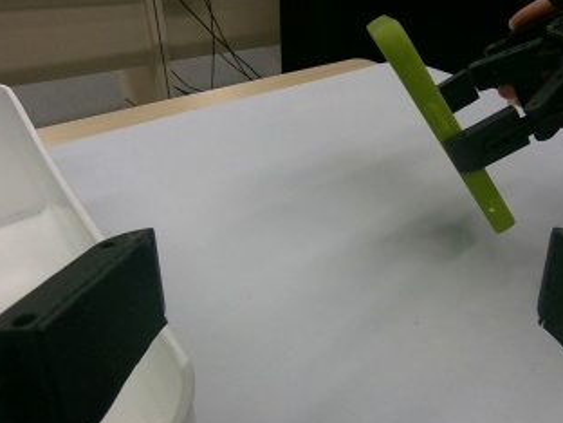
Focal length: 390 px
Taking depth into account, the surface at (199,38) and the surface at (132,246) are 1.888 m apart.
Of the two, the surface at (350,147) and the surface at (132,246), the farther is the surface at (350,147).
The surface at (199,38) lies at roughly 1.772 m from the camera.
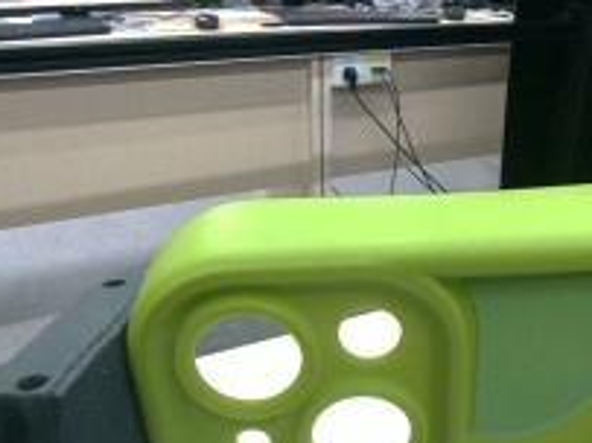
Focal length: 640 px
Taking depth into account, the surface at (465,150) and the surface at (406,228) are 2.001 m apart.
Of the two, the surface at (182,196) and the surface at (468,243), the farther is the surface at (182,196).
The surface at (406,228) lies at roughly 0.072 m from the camera.
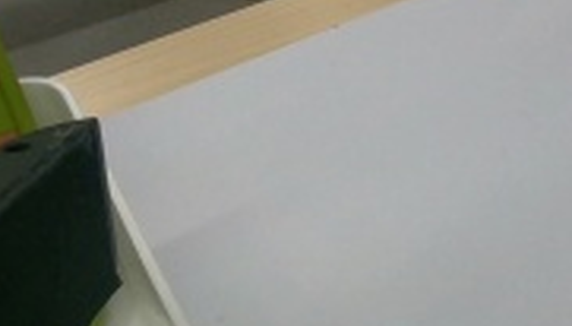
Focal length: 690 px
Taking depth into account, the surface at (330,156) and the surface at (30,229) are 0.283 m apart.
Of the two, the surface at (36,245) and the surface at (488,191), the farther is the surface at (488,191).
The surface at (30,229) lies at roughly 0.077 m from the camera.
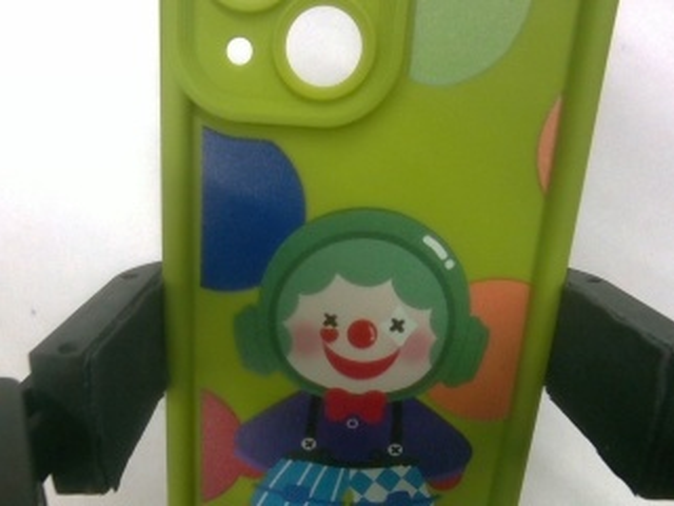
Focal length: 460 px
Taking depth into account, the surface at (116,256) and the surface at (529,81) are 0.130 m apart.
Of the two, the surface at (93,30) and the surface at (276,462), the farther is the surface at (93,30).
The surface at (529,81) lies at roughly 0.070 m from the camera.
